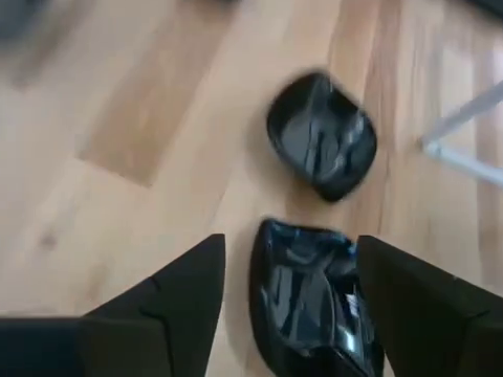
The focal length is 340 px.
camera-to-glossy black plate seen at column 323, row 136 distance	23 cm
sideways move to the glossy black plate seen at column 323, row 136	Right: 3 cm
